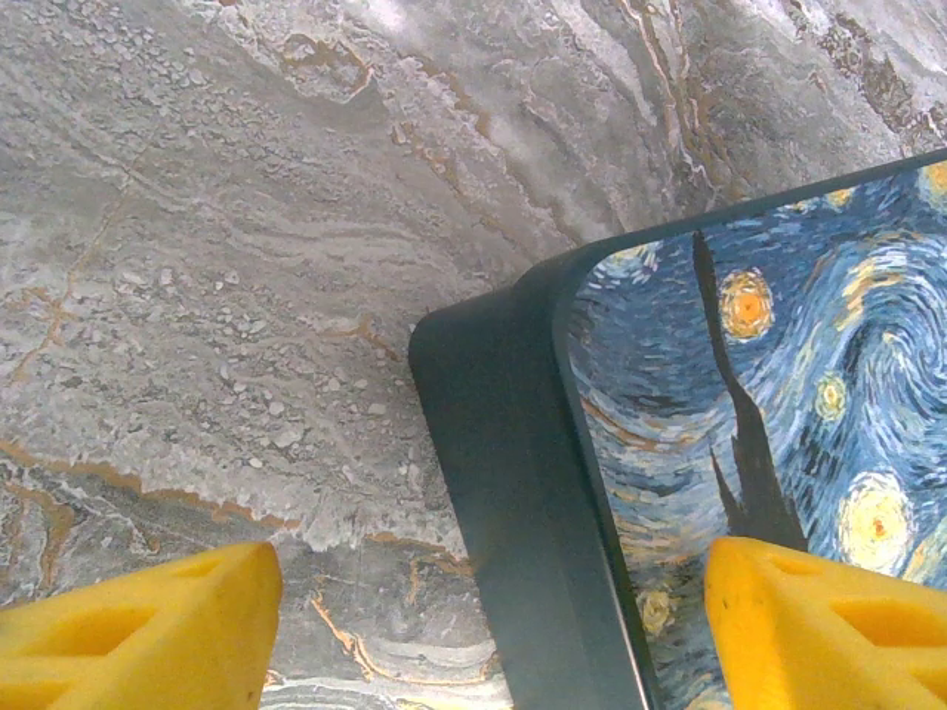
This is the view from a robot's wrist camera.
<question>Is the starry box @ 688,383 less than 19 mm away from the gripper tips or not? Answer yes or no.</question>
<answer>No.</answer>
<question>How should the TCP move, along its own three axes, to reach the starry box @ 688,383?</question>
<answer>Right by 33 mm, up by 25 mm, forward by 17 mm.</answer>
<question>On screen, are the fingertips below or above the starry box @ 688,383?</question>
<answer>Below.</answer>
